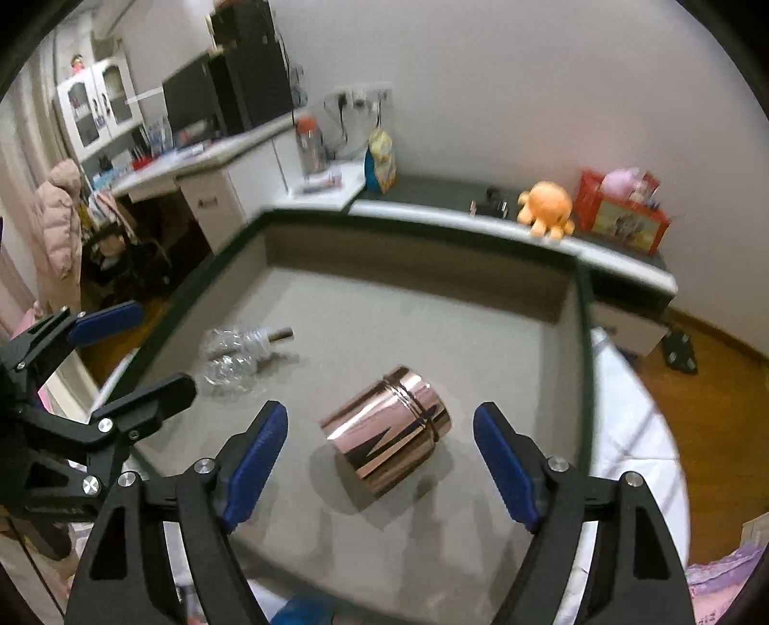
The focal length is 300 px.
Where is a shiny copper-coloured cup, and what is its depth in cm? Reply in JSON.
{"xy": [385, 431], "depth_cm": 12.8}
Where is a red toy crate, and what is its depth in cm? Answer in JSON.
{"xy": [620, 229], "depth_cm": 68.1}
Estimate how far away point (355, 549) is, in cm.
12.6
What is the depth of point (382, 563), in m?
0.120
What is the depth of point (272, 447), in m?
0.094
